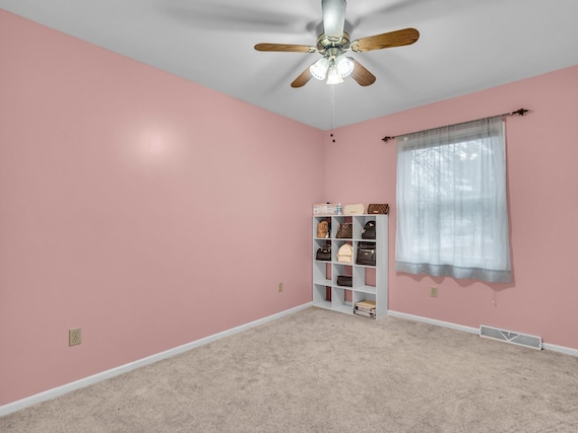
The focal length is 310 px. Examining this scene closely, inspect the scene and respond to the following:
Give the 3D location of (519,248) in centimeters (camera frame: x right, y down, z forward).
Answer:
(228, 32, 309)

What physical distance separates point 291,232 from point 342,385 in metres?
2.16

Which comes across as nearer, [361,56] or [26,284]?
[26,284]

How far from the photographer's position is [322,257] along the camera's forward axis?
4442 millimetres

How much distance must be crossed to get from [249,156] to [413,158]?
6.46ft

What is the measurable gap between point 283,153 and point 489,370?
3.10 meters

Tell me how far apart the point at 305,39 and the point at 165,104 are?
1.40 m

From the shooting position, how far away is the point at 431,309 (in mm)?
3688

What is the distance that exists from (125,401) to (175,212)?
1.54 meters

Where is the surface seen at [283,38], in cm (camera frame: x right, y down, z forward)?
(-4, -137, 239)

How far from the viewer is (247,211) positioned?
3.62m

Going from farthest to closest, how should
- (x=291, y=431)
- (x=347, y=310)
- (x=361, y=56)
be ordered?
(x=347, y=310)
(x=361, y=56)
(x=291, y=431)

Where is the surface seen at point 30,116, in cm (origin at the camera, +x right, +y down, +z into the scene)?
(-178, -69, 214)

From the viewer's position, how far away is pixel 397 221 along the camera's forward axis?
12.7 feet

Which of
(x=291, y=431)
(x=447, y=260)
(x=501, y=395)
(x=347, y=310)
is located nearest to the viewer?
(x=291, y=431)

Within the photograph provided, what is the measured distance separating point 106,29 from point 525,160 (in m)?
3.82

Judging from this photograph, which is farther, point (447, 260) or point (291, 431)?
point (447, 260)

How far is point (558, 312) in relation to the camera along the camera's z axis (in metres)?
2.88

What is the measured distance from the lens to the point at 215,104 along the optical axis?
3.30 meters

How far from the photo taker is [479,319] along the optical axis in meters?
3.33

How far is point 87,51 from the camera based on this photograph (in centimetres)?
240

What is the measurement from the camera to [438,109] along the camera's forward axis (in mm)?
3631

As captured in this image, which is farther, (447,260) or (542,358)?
(447,260)
